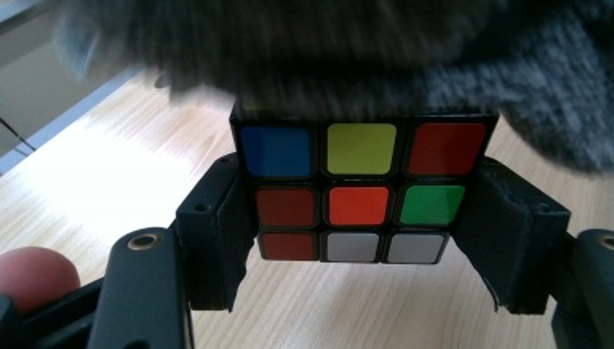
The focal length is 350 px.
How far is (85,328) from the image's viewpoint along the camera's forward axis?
0.06 meters

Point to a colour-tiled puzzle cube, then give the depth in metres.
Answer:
(355, 194), 0.094 metres

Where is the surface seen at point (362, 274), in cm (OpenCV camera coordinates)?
(2.9, 5.2, 18.2)

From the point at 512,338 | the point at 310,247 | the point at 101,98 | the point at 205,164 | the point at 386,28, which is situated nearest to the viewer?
the point at 386,28

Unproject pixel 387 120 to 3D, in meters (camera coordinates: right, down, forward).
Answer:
(0.018, -0.012, 0.079)

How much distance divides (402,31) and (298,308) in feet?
0.50

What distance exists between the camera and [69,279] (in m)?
0.07

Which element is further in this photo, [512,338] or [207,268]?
[512,338]

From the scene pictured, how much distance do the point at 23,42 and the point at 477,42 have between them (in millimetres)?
1596

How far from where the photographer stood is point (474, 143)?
82 millimetres

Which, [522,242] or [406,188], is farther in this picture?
[406,188]

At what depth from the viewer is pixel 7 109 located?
3.987 ft

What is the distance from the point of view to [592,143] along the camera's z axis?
0.273ft

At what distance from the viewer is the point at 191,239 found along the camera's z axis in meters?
0.07

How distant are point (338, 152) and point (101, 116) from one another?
17.27 inches

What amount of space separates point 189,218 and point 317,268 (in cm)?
13.1

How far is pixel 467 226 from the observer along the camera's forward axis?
0.09 metres

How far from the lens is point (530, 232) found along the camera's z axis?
0.224 ft
